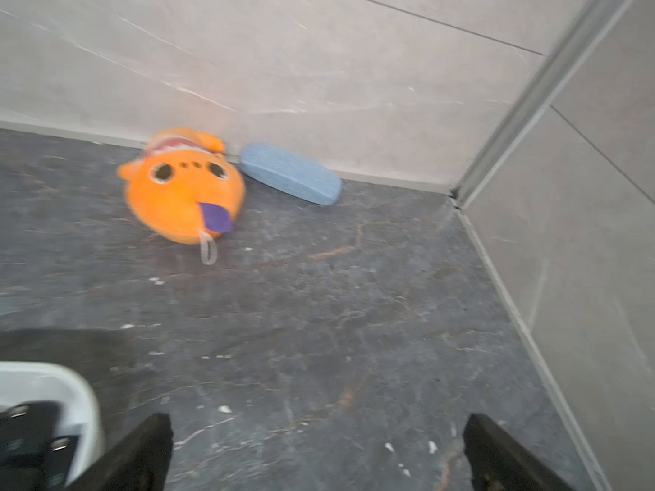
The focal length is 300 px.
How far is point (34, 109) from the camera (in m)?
0.417
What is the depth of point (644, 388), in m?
0.352
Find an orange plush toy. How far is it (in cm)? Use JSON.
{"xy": [184, 187], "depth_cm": 29.8}
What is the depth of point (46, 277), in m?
0.300
